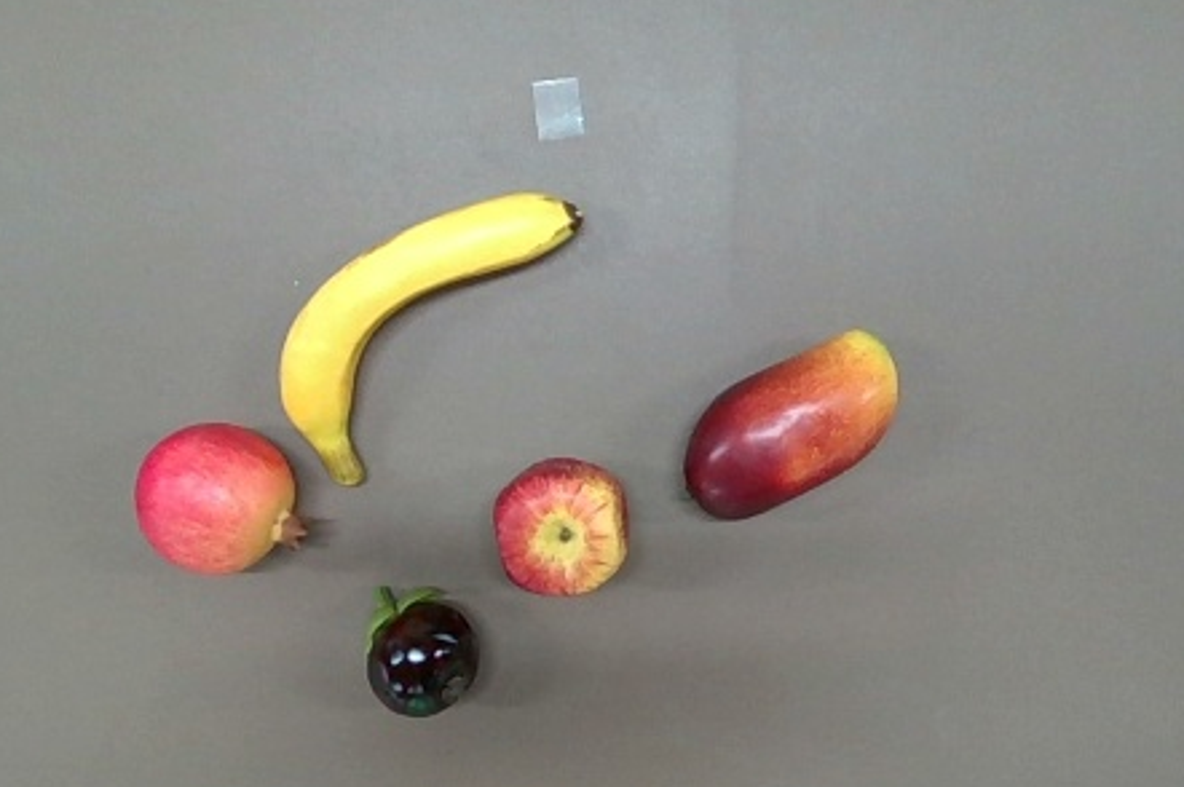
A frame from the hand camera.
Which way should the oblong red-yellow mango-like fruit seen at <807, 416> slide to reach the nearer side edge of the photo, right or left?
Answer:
right
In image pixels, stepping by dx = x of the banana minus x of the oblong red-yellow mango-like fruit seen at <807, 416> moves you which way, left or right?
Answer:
left
